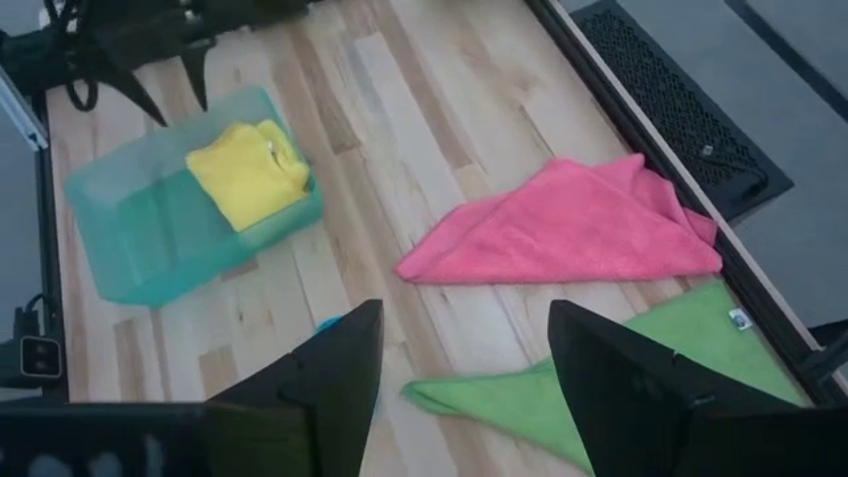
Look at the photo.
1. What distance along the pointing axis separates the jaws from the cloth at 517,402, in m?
0.252 m
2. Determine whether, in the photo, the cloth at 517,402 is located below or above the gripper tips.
below
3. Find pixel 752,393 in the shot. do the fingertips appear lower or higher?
higher
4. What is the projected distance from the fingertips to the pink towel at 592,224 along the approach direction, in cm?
38.2 cm
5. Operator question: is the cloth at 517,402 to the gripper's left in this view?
no
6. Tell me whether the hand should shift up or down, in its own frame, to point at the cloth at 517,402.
down
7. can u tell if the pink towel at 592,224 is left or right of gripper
right
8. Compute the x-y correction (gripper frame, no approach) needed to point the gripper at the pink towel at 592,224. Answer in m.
0.185 m to the right / 0.103 m down
